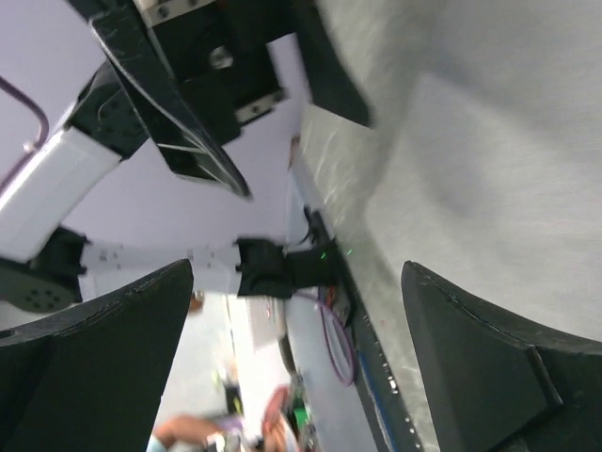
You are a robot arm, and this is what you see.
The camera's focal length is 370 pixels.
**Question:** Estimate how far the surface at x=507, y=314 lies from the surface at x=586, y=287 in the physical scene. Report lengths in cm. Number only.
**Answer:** 12.3

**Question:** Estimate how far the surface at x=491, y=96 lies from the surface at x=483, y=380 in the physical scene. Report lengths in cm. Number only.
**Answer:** 20.0

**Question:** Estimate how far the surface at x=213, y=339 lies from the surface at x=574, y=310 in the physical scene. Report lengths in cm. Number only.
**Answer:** 274.5

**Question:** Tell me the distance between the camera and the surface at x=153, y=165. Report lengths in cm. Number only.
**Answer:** 71.2

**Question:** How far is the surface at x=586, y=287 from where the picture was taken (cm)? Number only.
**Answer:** 17.9

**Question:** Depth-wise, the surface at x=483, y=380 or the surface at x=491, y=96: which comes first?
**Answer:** surface at x=483, y=380

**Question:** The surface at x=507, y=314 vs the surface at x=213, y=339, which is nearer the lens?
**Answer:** surface at x=507, y=314

